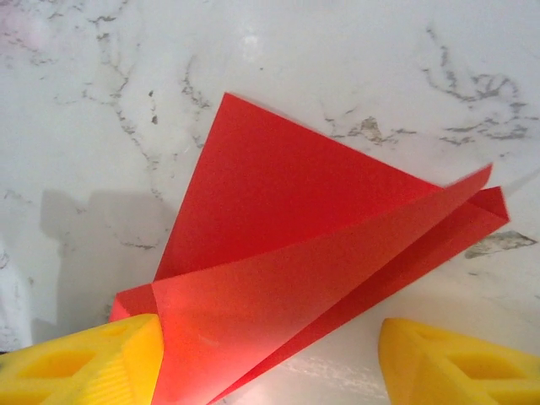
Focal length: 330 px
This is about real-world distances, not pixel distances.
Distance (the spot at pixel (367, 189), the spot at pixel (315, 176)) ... 15 millimetres
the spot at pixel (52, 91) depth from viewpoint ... 151 millimetres
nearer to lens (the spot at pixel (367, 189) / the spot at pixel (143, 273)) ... The spot at pixel (367, 189)
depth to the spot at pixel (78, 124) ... 144 millimetres
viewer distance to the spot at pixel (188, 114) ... 118 millimetres
